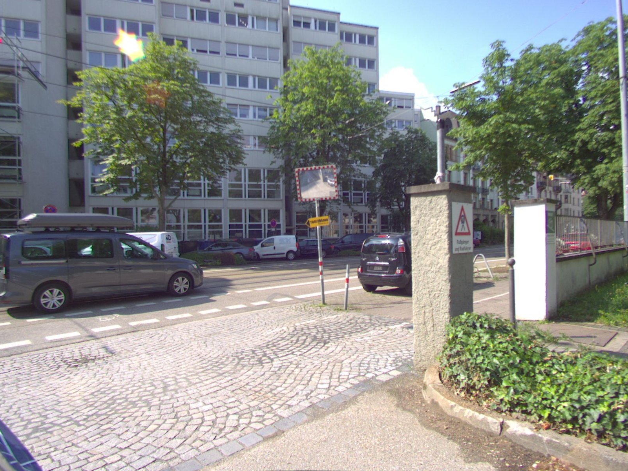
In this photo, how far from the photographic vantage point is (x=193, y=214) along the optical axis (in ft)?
128

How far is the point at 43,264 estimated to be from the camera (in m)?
7.71

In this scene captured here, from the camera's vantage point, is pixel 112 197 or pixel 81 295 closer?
pixel 81 295

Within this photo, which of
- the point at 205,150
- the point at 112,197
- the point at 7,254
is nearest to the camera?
the point at 7,254

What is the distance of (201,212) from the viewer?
3933cm

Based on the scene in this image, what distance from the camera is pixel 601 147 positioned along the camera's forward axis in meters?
28.6

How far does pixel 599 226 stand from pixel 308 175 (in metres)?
29.6

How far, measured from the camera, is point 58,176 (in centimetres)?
2784

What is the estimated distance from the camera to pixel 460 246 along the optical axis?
1046cm

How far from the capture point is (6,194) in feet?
85.0

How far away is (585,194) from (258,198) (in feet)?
104

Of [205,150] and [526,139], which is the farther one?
[205,150]

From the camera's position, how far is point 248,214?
1408 inches

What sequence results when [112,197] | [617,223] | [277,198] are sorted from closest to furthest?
[617,223] → [112,197] → [277,198]

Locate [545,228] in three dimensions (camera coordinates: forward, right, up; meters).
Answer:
(3.83, 2.23, 0.07)

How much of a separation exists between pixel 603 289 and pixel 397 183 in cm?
3249

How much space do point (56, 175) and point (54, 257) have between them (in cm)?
2404

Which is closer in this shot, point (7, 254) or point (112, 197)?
point (7, 254)

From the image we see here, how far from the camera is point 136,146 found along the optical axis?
21.7 meters

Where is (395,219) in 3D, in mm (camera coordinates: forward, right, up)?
(47559, 9893, 1935)

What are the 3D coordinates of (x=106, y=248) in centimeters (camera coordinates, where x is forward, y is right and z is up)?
(995, -532, -32)

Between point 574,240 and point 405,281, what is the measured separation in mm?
4291

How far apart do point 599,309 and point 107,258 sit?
9101 mm
